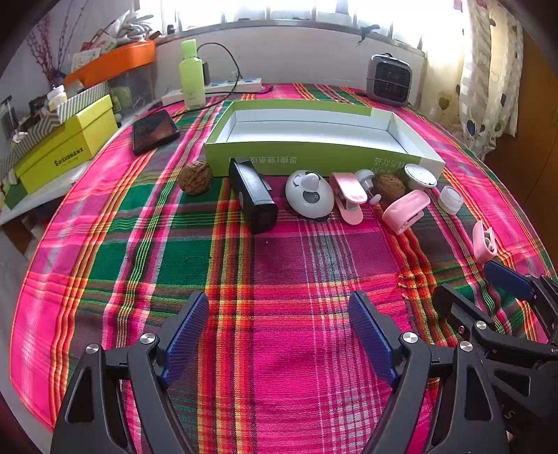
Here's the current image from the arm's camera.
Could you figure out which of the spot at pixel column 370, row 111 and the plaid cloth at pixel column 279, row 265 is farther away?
the spot at pixel column 370, row 111
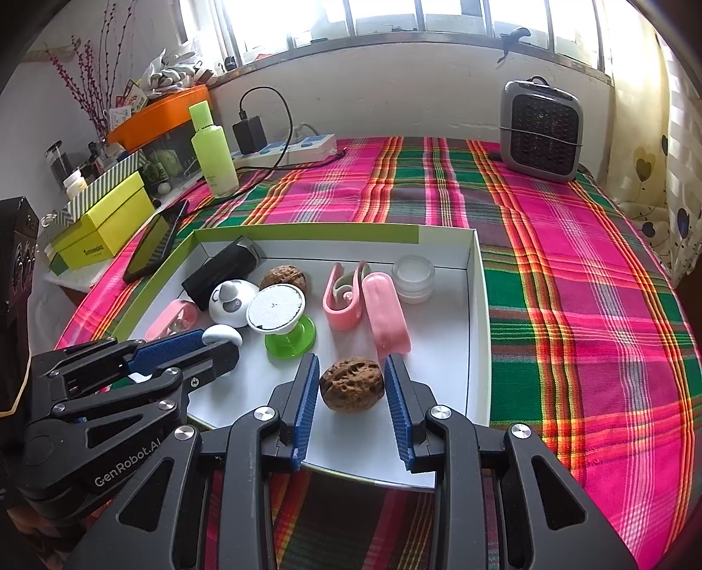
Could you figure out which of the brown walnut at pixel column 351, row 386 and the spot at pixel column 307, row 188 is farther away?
the spot at pixel column 307, row 188
